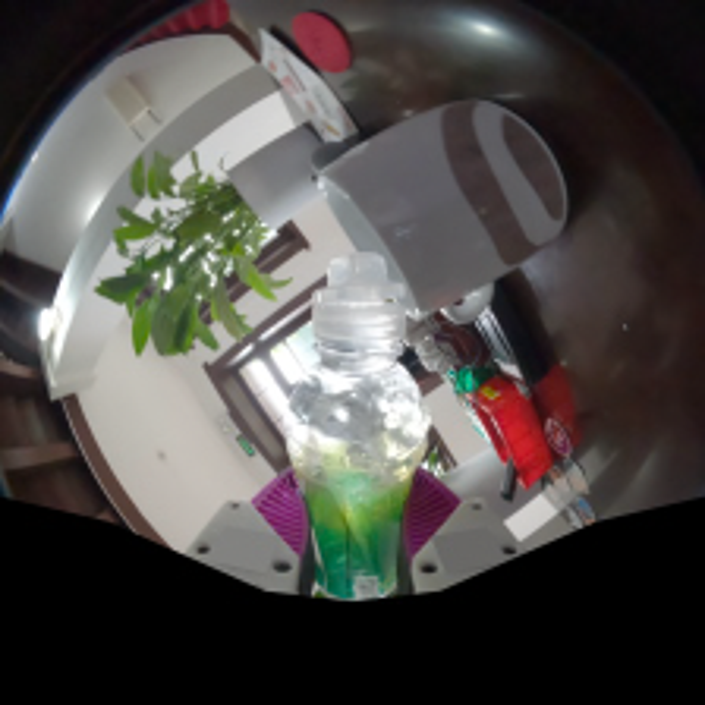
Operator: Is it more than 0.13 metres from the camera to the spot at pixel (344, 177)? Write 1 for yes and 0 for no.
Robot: 0
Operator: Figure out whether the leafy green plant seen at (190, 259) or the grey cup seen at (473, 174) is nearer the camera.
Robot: grey cup
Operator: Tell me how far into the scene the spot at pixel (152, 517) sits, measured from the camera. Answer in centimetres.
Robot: 167.3
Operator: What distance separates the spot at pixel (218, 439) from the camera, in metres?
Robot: 3.279
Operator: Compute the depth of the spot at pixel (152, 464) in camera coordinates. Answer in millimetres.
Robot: 2079
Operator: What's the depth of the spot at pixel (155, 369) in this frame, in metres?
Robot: 2.829
